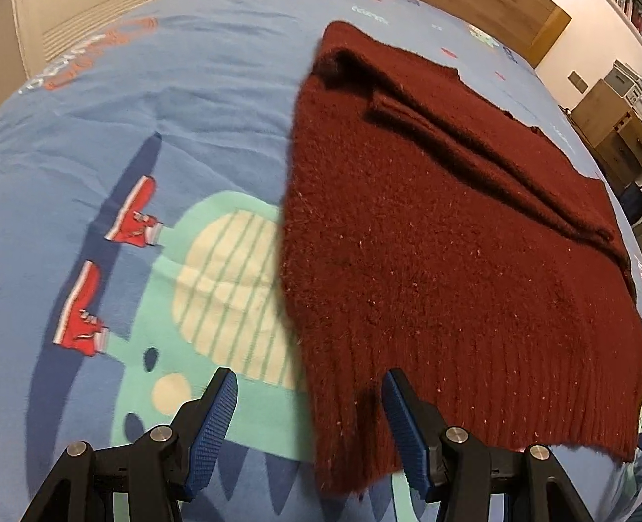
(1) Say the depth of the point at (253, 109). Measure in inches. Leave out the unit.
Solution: 7.9
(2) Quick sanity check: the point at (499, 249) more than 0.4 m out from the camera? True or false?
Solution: false
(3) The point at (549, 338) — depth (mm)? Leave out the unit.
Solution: 152
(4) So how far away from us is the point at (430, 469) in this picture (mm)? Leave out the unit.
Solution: 57
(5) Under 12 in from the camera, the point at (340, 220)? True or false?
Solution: true
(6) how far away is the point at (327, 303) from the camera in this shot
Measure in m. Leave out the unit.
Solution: 0.130
